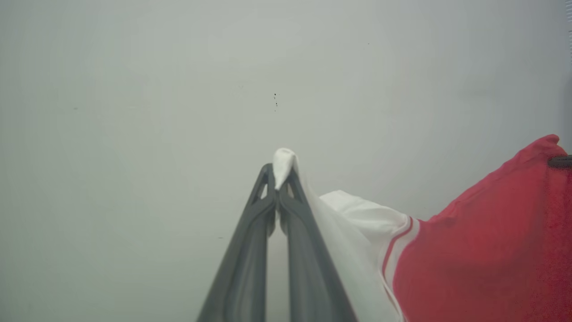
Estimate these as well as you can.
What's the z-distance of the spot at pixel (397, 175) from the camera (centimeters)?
58.5 cm.

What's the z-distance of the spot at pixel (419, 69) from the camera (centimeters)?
58.0 cm.

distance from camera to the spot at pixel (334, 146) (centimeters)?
56.0 cm.

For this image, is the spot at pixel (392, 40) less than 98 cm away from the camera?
Yep.

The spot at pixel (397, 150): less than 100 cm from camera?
Yep.

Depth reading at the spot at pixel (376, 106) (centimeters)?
57.2 cm.

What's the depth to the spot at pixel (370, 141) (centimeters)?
57.5 cm.

